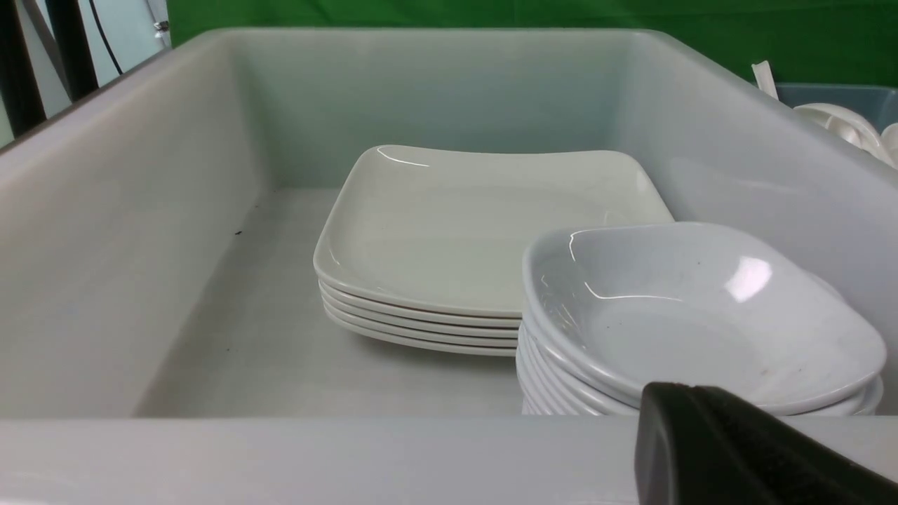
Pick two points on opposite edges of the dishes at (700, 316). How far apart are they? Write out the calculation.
Physical span: about 13.0 cm
Opposite edges: (525, 307), (871, 325)
Apparent span = sqrt((871 - 525)^2 + (325 - 307)^2) = 346 px
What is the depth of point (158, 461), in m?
0.127
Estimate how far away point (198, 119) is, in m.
0.453
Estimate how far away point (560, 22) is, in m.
0.592
